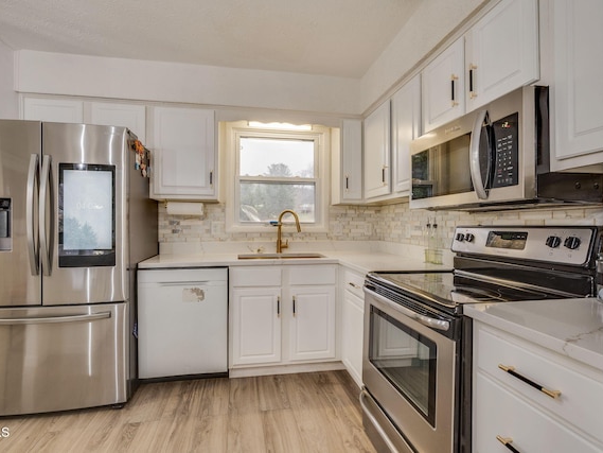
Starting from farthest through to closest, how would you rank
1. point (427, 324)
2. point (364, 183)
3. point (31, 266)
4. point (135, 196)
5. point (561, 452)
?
point (364, 183)
point (135, 196)
point (31, 266)
point (427, 324)
point (561, 452)

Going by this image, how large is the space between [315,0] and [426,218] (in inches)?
63.3

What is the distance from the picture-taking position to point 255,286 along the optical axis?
2383mm

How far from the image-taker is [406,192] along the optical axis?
2122mm

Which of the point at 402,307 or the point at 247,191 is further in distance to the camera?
the point at 247,191

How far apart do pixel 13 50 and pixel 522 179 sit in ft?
10.9

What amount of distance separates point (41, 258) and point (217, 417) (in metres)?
1.43

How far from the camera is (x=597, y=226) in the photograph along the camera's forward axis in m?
1.15

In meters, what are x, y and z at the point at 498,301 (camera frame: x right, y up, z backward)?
(0.69, -0.26, -1.12)

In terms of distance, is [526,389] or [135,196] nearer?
[526,389]

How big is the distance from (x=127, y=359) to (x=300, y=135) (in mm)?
2341

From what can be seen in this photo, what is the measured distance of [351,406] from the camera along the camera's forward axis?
2.04m

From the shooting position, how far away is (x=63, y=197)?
1.89 m

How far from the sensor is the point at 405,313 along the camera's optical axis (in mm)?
1360

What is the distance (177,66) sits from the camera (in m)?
2.49

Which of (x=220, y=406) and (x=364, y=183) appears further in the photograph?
(x=364, y=183)

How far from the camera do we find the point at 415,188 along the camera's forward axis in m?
1.87

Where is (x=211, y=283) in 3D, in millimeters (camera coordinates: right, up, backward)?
(-676, -427, -2315)

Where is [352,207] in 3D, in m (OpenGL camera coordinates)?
(0.50, 0.19, -3.14)

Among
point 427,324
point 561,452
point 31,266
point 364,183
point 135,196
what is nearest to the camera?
point 561,452

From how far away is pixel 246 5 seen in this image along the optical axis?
1.85 meters

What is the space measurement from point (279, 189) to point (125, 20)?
1.70m

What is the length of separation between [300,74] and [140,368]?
264cm
